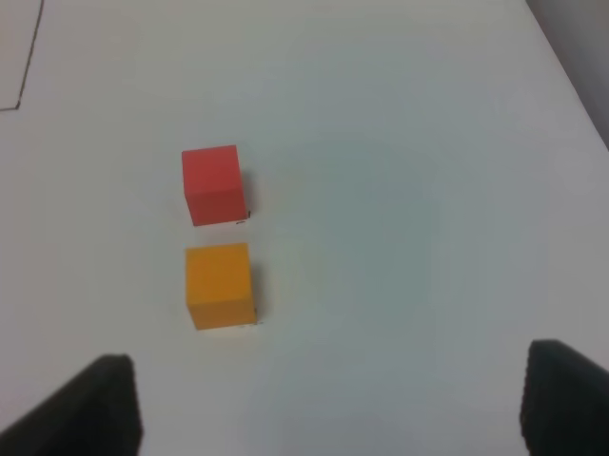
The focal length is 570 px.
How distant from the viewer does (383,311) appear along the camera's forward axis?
384 millimetres

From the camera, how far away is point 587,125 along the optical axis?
47.3 centimetres

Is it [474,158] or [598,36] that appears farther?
[598,36]

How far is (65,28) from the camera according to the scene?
0.56m

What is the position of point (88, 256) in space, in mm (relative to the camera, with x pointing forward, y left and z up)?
(414, 153, -17)

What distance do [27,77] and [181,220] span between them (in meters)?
0.22

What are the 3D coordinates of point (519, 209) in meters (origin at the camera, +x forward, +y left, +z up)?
(0.428, -0.161, 0.017)

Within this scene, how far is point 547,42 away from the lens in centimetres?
53.6

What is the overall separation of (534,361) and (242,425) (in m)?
0.26

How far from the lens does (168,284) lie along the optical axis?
0.40m

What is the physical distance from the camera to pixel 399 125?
480 millimetres

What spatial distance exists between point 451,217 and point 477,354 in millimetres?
108

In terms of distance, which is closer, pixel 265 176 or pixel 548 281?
pixel 548 281

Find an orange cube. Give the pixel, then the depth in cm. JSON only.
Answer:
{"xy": [220, 283], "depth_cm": 35.4}

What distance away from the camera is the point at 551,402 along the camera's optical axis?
10.6cm

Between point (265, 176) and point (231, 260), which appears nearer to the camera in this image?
point (231, 260)

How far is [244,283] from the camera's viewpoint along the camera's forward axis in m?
0.35

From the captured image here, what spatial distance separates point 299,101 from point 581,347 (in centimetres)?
29.2

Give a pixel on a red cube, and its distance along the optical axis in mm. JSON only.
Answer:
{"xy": [211, 183], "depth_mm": 398}
